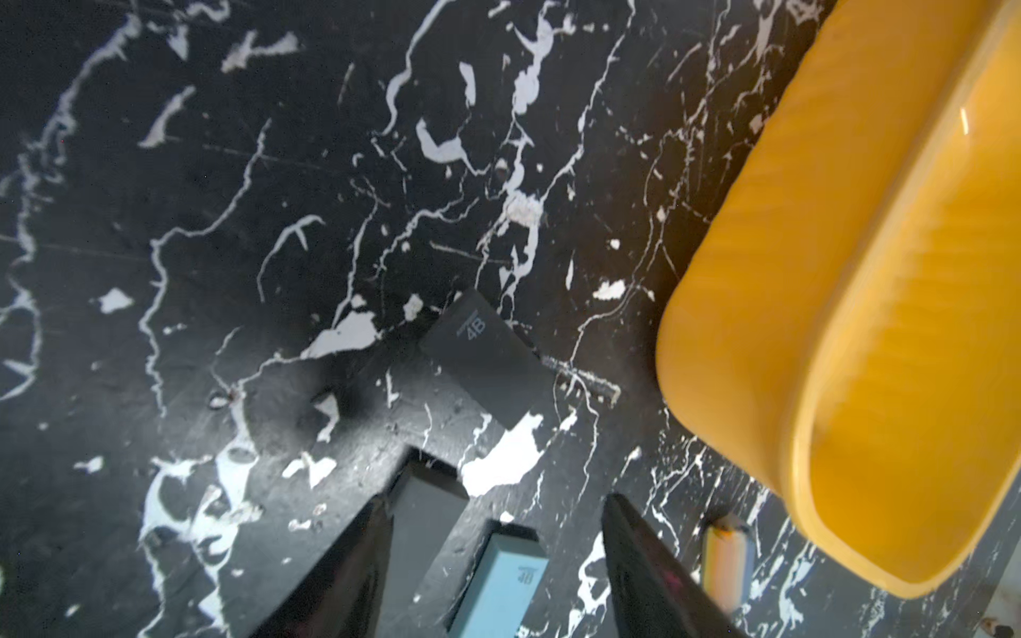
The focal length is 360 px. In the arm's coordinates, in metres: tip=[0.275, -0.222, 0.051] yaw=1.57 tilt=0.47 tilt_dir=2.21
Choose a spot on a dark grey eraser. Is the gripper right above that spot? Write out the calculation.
Dark grey eraser: at (425, 513)
Going straight down, the gripper lands at: (459, 437)
Error right in the picture: about -0.015 m
Error up in the picture: about -0.019 m
Picture right, in the arm's axes = (cos(yaw), sin(yaw)) = (cos(1.57), sin(1.57)) = (0.001, 1.000)
Picture up, in the arm's axes = (-sin(yaw), cos(yaw)) = (-1.000, 0.001)
Move = error right * picture right + error up * picture up = -0.015 * (0.001, 1.000) + (-0.019) * (-1.000, 0.001) = (0.019, -0.015) m
Target = tip + move = (0.275, -0.222) + (0.019, -0.015) = (0.294, -0.237) m
Length of the move = sqrt(0.019^2 + (-0.015)^2) = 0.024 m
Lined up (within 0.02 m)? 0.024 >= 0.02, so no
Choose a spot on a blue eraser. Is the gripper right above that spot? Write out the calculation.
Blue eraser: at (502, 580)
Going straight down, the gripper lands at: (459, 437)
Error right in the picture: about 0.013 m
Error up in the picture: about -0.054 m
Picture right, in the arm's axes = (cos(yaw), sin(yaw)) = (cos(1.57), sin(1.57)) = (0.001, 1.000)
Picture up, in the arm's axes = (-sin(yaw), cos(yaw)) = (-1.000, 0.001)
Move = error right * picture right + error up * picture up = 0.013 * (0.001, 1.000) + (-0.054) * (-1.000, 0.001) = (0.054, 0.013) m
Target = tip + move = (0.275, -0.222) + (0.054, 0.013) = (0.329, -0.209) m
Length of the move = sqrt(0.054^2 + 0.013^2) = 0.056 m
Lined up (within 0.02 m)? 0.056 >= 0.02, so no
